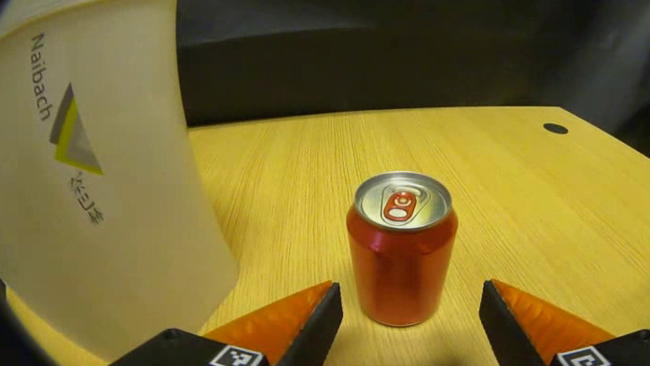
Work out how far the wooden desktop near <570, 199> is from the camera's viewpoint. ~25.9 cm
camera to the pop can near <402, 250> distance pls ~13.5 cm
Camera distance of the spot at pixel <439, 171>? ~34.9 cm
